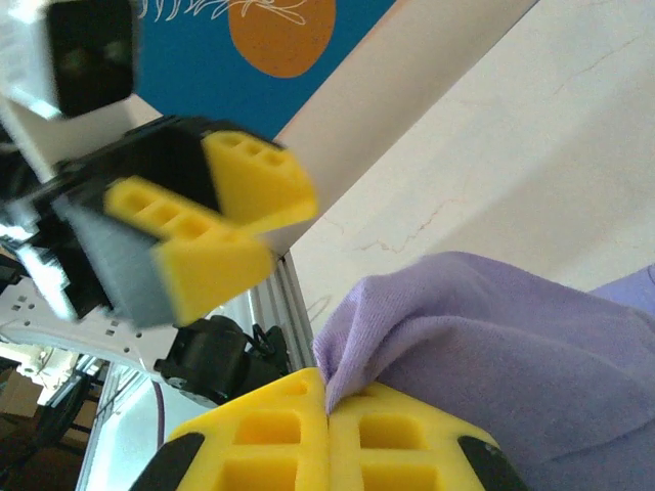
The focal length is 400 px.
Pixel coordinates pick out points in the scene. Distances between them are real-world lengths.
Q: distance between point column 350, row 361 and point column 251, row 448?
Roughly 2.4 centimetres.
I'd like the distance from the camera to point column 350, row 361.
I'd say 7.6 centimetres.
How much distance separates the camera from point column 649, row 106?
About 35.5 centimetres from the camera.
Estimate how far point column 649, row 106 lies from point column 650, row 188 in the physical scene.
It comes to 9.3 centimetres.
How far off is point column 251, row 448 from whoever took this picture?
The camera is 6.0 centimetres from point column 251, row 448.
